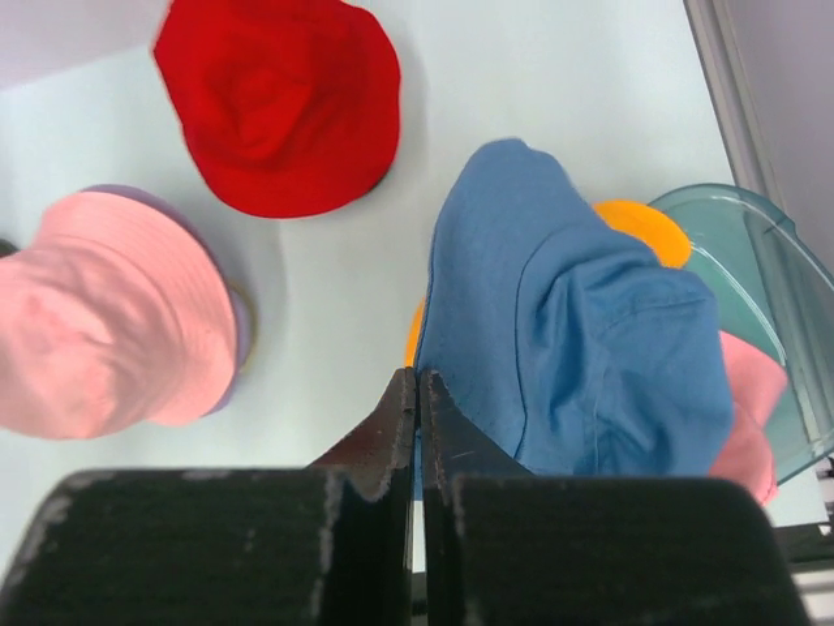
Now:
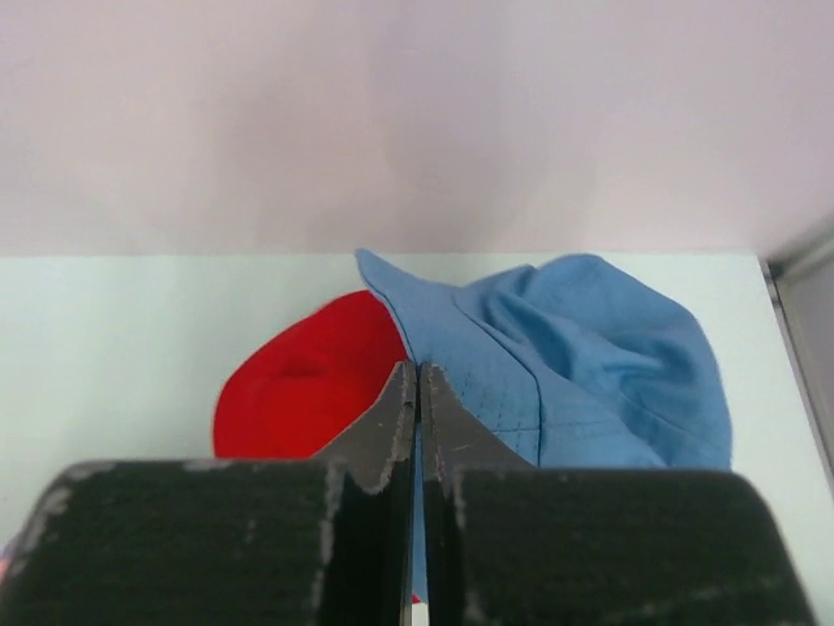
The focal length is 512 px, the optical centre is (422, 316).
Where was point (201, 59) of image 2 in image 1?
out of view
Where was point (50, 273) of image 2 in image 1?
[57, 85]
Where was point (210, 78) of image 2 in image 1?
out of view
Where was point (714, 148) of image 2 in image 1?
out of view
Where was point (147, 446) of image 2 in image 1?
[157, 186]
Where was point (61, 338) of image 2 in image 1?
[81, 129]
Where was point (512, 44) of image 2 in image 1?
out of view
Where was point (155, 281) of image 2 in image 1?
[129, 69]
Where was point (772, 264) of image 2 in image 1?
out of view
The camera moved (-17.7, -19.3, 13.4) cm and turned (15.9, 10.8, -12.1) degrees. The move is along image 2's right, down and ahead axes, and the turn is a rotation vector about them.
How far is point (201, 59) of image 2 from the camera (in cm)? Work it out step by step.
Match in image 1: out of view, so can't triangulate
Depth ~ 31.8 cm
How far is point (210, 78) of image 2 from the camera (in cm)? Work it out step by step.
Match in image 1: out of view, so can't triangulate
Depth ~ 33.3 cm
